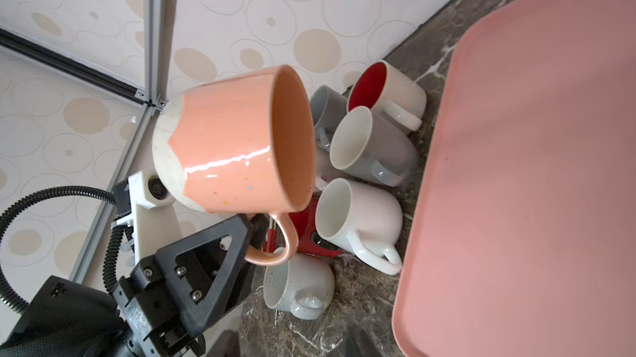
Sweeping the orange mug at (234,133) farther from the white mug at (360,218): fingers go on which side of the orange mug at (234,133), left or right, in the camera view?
right
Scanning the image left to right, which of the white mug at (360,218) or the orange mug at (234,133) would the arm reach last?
the white mug
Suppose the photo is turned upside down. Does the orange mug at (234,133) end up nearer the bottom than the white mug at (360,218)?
yes
